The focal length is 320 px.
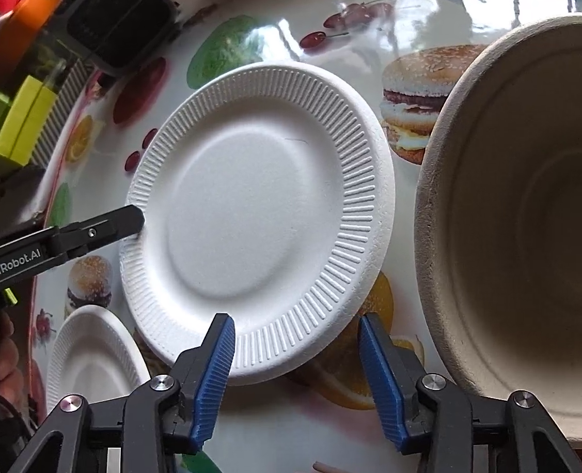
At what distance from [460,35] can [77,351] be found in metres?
0.353

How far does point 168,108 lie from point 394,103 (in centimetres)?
18.5

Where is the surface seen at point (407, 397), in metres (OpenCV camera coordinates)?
(0.029, 0.040, 0.068)

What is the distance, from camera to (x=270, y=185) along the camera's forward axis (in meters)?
0.160

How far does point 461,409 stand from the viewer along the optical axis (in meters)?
0.061

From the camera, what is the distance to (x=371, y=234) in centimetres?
12.3

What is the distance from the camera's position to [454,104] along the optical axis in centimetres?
8.4

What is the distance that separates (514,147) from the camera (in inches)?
3.77

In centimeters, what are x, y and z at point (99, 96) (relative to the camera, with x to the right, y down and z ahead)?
(-25.5, -18.6, 33.8)

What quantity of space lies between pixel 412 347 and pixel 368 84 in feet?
0.443

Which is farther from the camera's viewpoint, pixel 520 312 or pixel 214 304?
pixel 214 304

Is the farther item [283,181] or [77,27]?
[77,27]

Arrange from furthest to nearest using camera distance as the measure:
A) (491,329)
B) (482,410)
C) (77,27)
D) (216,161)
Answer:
(77,27) > (216,161) > (491,329) > (482,410)

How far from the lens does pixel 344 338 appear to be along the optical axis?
5.10 inches

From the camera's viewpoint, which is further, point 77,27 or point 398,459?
point 77,27

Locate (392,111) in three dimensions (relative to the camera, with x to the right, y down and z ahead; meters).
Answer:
(0.051, -0.064, 0.147)

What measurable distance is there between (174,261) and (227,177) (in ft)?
0.186

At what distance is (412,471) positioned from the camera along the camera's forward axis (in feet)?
0.324

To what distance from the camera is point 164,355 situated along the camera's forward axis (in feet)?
0.475

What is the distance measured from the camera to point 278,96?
0.540 feet

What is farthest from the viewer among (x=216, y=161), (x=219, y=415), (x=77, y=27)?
(x=77, y=27)

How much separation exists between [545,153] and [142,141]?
0.278 meters

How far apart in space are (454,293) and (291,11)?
24.0 centimetres
